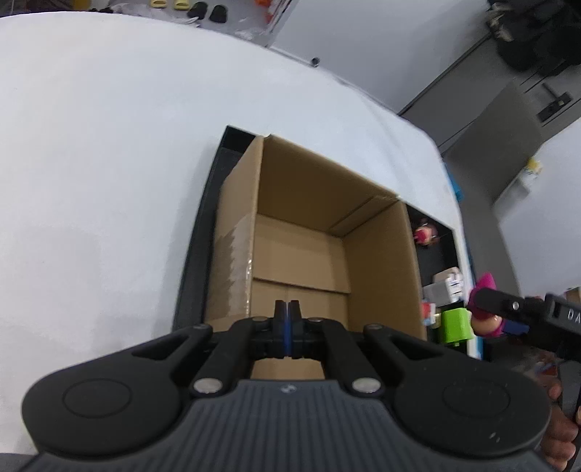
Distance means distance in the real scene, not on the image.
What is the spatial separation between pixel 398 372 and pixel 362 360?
0.011 metres

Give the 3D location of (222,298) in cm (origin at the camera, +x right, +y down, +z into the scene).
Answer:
(-4.1, 3.5, 16.4)

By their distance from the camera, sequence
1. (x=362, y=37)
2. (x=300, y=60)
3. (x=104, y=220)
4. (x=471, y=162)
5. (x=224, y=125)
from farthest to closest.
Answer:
(x=300, y=60)
(x=362, y=37)
(x=471, y=162)
(x=224, y=125)
(x=104, y=220)

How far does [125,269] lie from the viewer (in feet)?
0.643

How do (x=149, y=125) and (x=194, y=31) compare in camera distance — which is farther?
(x=194, y=31)

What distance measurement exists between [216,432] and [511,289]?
0.954m

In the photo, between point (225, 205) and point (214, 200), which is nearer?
point (225, 205)

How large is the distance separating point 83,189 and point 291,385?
0.828 feet

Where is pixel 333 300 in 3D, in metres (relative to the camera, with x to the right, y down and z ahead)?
(0.047, 0.058, 0.270)

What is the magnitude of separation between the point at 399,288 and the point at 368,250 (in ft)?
0.189

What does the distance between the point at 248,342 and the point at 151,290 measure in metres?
0.147

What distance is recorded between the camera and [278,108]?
0.371 metres

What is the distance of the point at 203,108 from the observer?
11.96 inches

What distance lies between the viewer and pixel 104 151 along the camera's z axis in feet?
0.727

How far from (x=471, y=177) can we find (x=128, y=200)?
2.997 ft

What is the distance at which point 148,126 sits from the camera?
0.256m

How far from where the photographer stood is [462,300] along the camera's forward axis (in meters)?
0.352

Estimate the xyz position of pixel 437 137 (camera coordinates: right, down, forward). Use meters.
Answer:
(0.785, -0.554, 1.190)

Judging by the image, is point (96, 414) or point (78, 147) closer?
point (96, 414)

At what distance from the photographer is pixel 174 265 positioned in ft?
0.715

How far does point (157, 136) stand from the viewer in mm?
256

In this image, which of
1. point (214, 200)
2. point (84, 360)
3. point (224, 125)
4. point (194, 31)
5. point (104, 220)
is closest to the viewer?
point (84, 360)

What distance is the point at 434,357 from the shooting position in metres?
0.070
